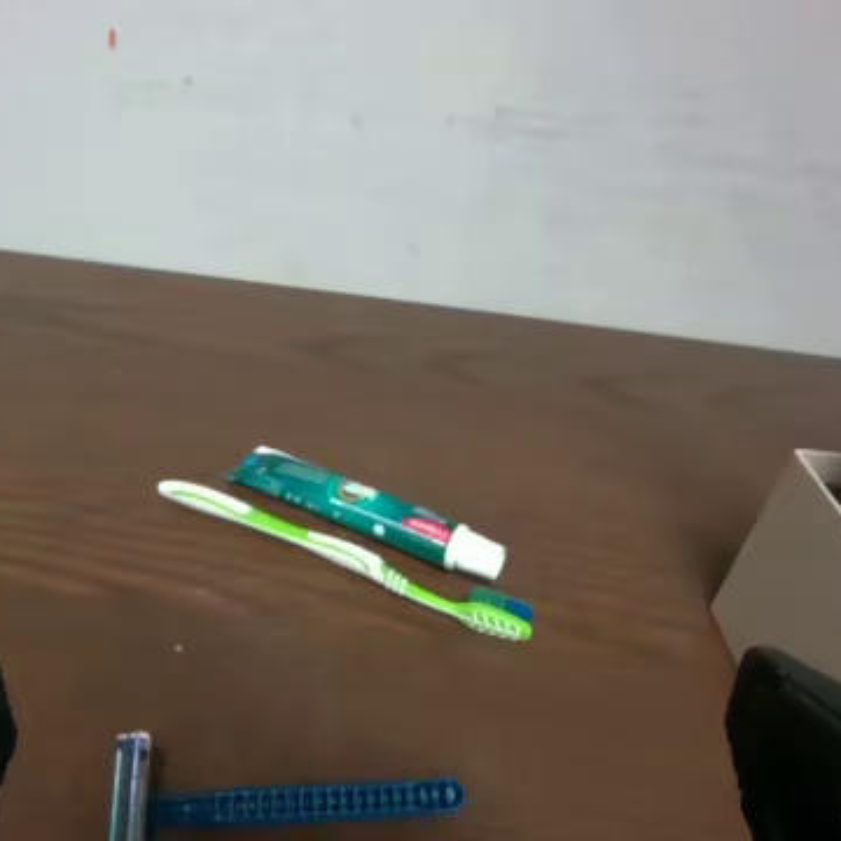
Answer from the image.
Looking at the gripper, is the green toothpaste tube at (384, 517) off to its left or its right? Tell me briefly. Looks like right.
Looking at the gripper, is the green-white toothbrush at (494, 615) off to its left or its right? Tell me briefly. Looks like right.
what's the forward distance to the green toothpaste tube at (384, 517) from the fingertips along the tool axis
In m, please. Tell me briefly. 0.230 m from the fingertips.
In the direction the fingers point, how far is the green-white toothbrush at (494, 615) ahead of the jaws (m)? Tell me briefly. Something like 0.184 m.
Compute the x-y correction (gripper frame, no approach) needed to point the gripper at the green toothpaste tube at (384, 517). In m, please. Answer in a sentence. The in-plane displacement from the gripper axis to the green toothpaste tube at (384, 517) amounts to 0.015 m to the right and 0.124 m down.
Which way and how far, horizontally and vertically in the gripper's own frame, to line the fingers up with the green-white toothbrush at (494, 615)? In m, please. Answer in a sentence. It's 0.061 m to the right and 0.144 m down.
